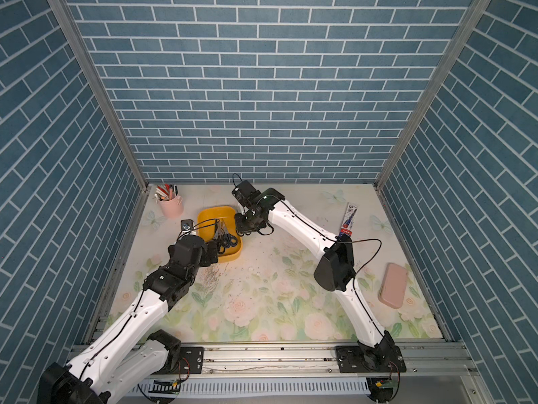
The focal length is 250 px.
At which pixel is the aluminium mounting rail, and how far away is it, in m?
(436, 358), 0.776 m
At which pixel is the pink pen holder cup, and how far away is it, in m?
(173, 208), 1.071 m
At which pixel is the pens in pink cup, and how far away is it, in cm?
(166, 192), 106.4 cm
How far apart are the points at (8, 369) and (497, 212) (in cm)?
127.9
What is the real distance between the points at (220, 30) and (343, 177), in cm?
85.0
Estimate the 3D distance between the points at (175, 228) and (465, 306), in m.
1.067
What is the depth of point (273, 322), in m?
0.827
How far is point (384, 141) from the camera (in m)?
1.094
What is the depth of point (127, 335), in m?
0.457
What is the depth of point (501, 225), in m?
0.661
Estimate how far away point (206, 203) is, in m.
1.159
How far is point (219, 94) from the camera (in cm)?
91.7
